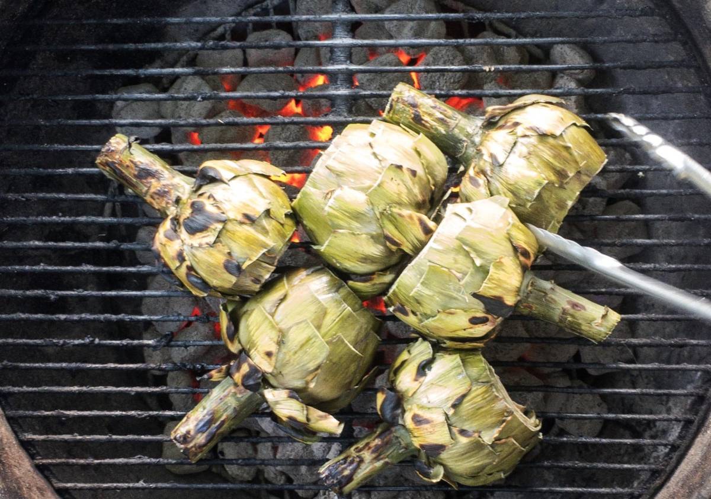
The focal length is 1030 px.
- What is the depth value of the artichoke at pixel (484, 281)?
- Roughly 61.0 cm.
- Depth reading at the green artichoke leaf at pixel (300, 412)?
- Roughly 63.6 cm.
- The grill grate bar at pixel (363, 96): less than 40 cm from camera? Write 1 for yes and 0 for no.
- 0
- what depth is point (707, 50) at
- Roughly 71.6 cm.
